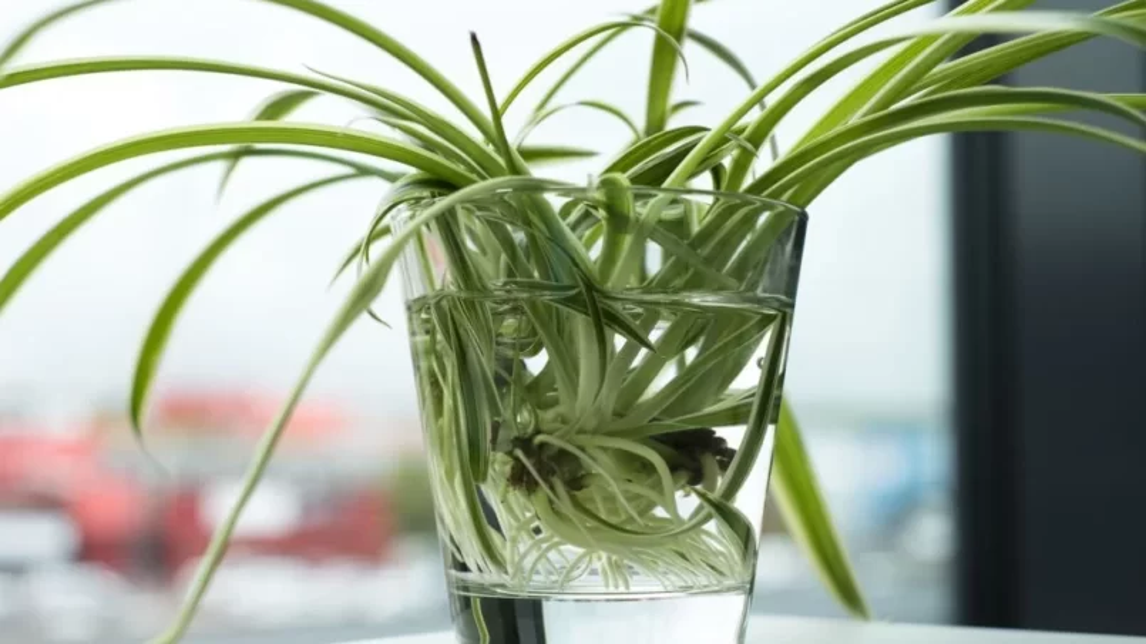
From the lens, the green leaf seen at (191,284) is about 43 cm away.
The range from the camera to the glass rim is 37 cm.
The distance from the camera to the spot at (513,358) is 37 cm.
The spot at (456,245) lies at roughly 38 cm from the camera.
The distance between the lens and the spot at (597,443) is 37 cm.
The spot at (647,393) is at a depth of 38 cm.
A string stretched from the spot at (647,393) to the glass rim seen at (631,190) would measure 4 cm.
